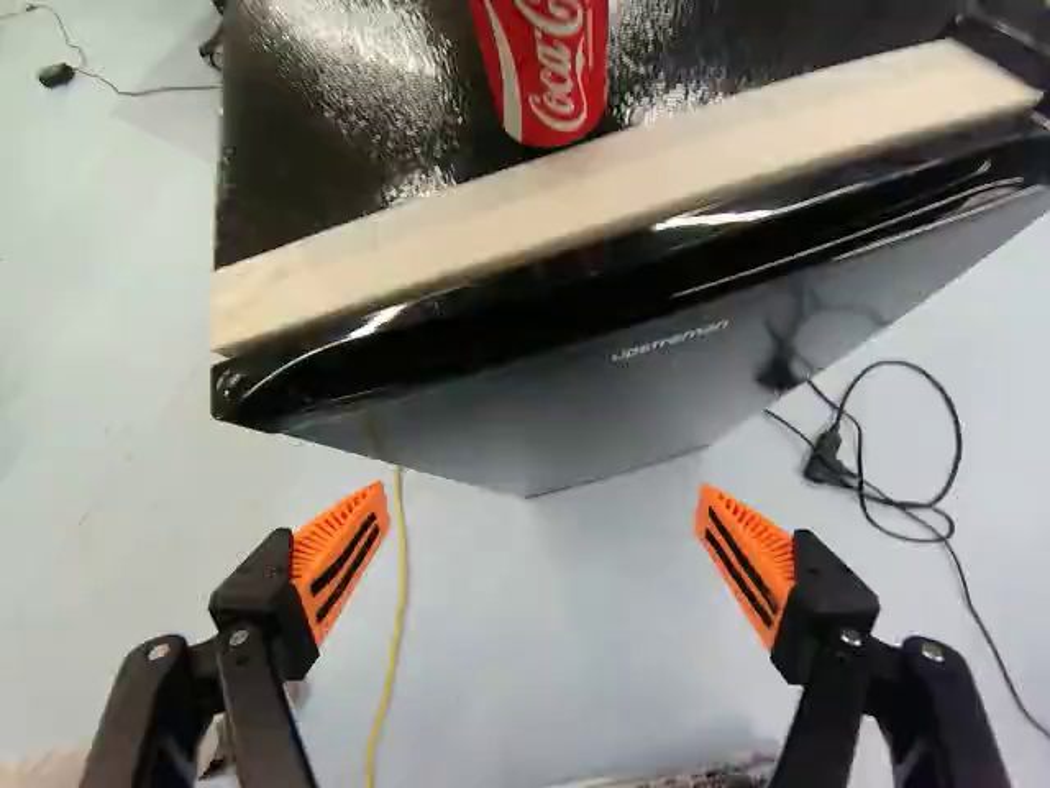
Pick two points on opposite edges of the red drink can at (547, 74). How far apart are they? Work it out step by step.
True size ≈ 5.5 cm
Opposite edges: (488, 74), (606, 74)
Size in pixels = 606 − 488 = 118 px
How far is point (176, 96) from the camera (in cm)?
156.0
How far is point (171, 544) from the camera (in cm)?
102.7
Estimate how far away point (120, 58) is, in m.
1.73
